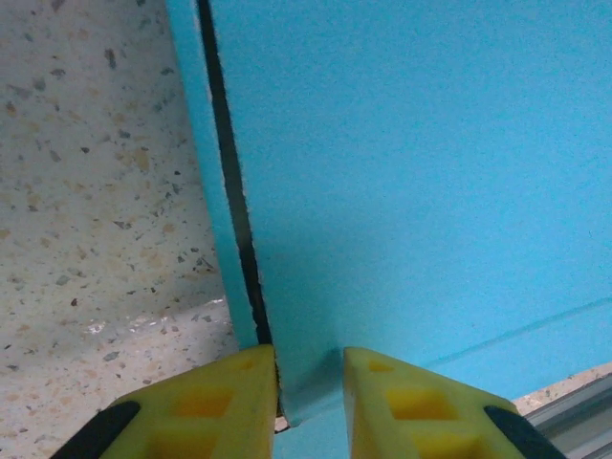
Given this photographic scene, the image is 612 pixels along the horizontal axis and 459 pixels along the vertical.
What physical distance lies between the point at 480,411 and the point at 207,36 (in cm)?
9.2

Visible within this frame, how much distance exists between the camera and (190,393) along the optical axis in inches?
2.72

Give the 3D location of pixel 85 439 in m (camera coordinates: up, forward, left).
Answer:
(-0.031, 0.053, 0.032)

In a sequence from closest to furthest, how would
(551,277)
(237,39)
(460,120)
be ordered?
(237,39)
(460,120)
(551,277)

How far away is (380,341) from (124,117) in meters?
0.09

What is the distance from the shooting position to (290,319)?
99 millimetres

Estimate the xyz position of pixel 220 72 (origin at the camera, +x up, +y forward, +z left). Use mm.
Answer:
(36, 85, 20)

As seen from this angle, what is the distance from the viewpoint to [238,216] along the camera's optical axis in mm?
93

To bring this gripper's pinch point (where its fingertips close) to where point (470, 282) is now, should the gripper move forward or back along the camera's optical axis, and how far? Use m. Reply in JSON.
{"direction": "forward", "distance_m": 0.025}

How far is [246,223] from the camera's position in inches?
3.70

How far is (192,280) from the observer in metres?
0.11

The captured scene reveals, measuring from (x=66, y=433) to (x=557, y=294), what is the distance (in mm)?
169

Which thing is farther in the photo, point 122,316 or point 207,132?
point 122,316

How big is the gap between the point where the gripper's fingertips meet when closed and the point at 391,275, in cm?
3.5

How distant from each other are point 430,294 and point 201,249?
0.07m

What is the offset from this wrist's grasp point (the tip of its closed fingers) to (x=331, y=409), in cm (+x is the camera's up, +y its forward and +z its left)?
(-1.8, 1.5, -0.6)

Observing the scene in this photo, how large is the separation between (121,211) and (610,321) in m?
0.18

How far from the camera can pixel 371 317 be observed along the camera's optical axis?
108 mm

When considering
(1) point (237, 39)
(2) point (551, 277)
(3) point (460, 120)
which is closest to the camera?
(1) point (237, 39)

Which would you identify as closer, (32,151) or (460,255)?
(32,151)

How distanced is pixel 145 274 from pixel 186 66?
5.8 cm

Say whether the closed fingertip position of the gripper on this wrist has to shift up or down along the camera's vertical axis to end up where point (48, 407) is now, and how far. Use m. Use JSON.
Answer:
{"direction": "down", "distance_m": 0.019}

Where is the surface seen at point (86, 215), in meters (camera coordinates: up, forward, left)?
(0.004, 0.097, 0.058)

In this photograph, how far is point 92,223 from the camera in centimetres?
9.8

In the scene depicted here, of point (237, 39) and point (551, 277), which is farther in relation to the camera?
point (551, 277)

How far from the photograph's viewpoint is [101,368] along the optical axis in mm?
110

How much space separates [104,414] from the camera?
6.0 cm
